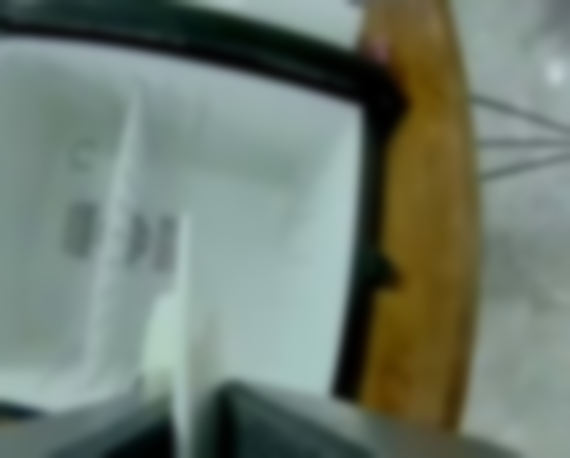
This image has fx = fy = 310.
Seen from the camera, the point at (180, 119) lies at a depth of 41.2 cm.
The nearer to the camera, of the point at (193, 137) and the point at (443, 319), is the point at (443, 319).
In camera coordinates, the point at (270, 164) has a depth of 51.3 cm.
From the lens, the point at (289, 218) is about 53.7 cm away.
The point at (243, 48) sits 32.6 cm from the camera.
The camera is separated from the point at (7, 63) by 24.6 cm.
